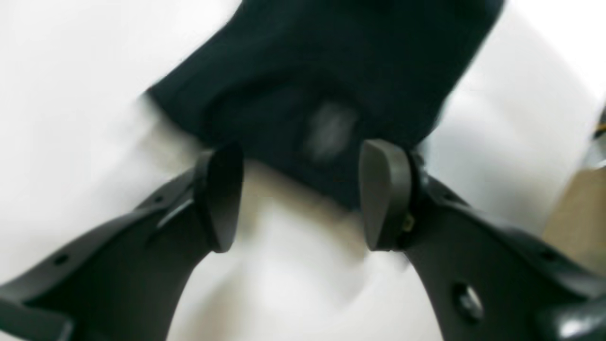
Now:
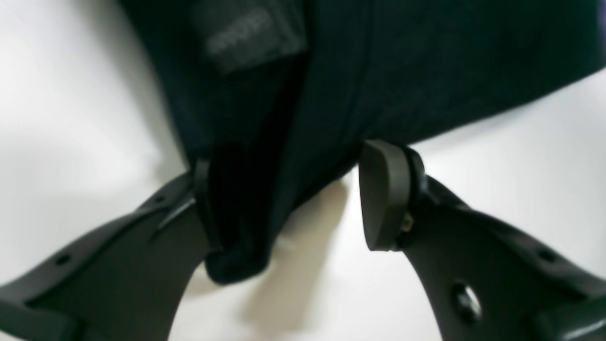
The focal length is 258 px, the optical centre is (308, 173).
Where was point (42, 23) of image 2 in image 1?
[118, 117]
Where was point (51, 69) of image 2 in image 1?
[122, 141]
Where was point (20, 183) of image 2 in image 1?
[102, 206]
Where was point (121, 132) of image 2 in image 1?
[160, 172]
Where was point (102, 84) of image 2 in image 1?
[150, 147]
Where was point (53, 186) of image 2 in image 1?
[120, 206]
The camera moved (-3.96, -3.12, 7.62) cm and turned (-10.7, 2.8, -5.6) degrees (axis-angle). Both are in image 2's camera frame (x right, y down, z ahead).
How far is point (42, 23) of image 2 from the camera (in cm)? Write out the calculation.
In image 1: (118, 117)
Lens distortion: too large to triangulate
Depth by eye ≈ 11.2 cm
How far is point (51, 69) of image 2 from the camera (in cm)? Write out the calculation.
In image 1: (122, 141)
Lens distortion: small
Corrected for the turn = (122, 141) rotated by (10.7, -2.8, 5.6) degrees = (99, 67)
Disparity in x = 99 − 51 = 48 px
Pixels from centre = 99 − 308 = -209 px
Depth = (focal length × move right − pixels from centre × move ahead) ÷ disparity = (258 × (-3.96) − (-209) × 7.62) ÷ 48 = (-1021.68 − (-1592.58)) ÷ 48 = 570.9 ÷ 48 = 11.9 cm
